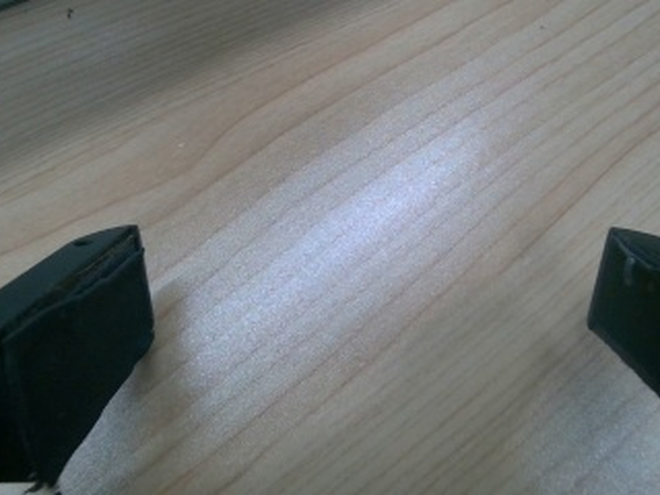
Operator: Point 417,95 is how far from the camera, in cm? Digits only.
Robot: 13.3
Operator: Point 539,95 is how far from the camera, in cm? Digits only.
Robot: 13.6
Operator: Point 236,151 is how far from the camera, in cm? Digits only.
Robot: 12.2
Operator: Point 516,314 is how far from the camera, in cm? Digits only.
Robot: 10.8
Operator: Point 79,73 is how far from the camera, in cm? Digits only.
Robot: 13.0
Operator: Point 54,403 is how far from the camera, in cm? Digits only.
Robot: 6.3
